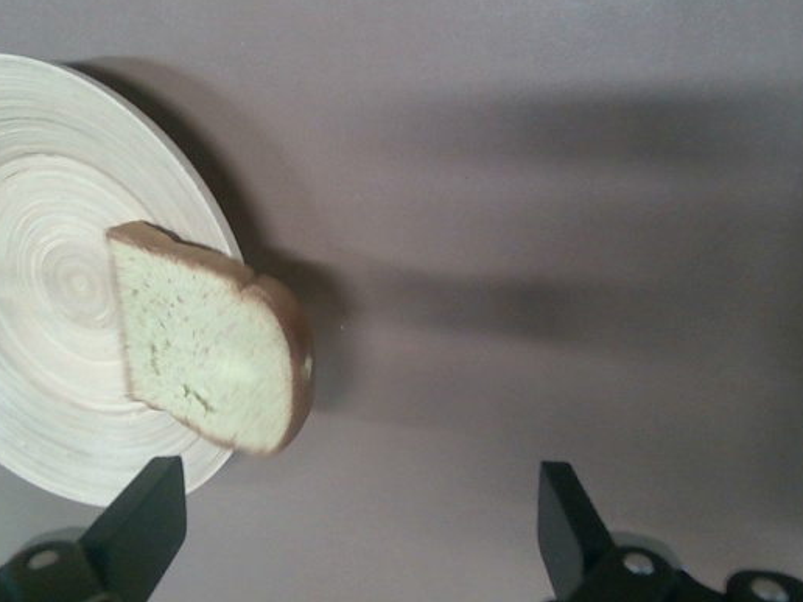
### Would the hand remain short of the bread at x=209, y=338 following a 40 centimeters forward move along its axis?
No

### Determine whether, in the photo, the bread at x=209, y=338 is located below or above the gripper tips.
Above

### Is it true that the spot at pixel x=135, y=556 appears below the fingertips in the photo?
Yes

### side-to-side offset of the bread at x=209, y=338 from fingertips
0.094 meters left

